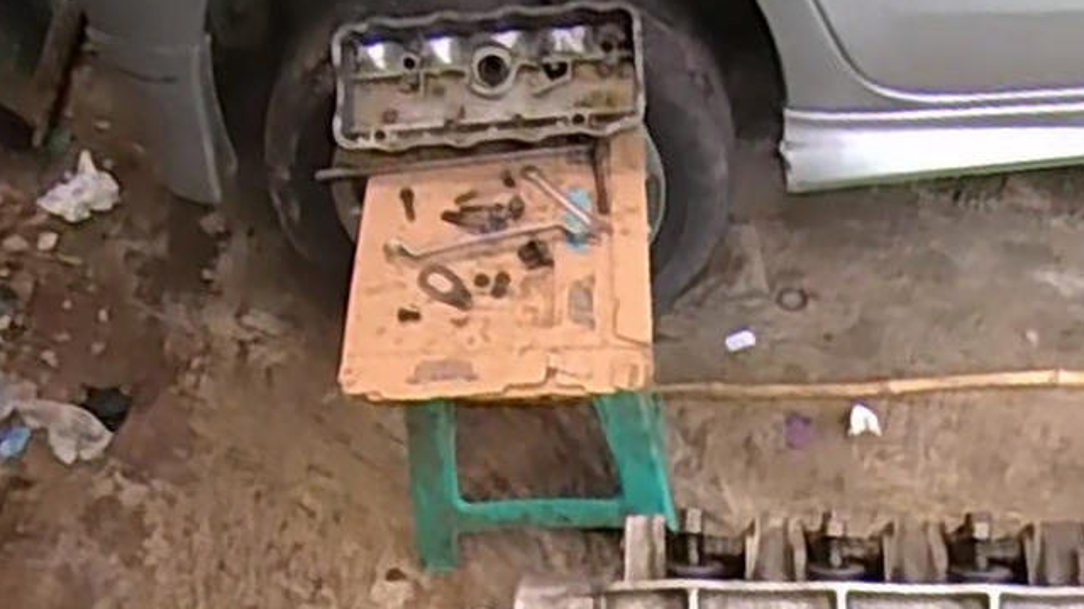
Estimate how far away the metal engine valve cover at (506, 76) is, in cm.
138.2
